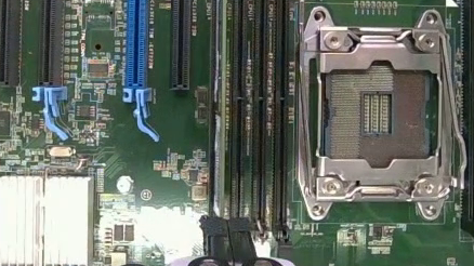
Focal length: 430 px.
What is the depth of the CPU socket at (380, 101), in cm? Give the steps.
Actual size ≈ 8.3 cm
Endpoints: (380, 200), (381, 28)
Size in pixels = √((381 - 380)² + (200 - 28)²) = 172 px
Distance from the camera = focal length · actual size / size in pixels = 430 · 8.3 / 172 = 20.8 cm
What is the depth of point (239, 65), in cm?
20.7
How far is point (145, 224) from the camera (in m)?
0.205
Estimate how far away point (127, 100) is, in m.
0.195
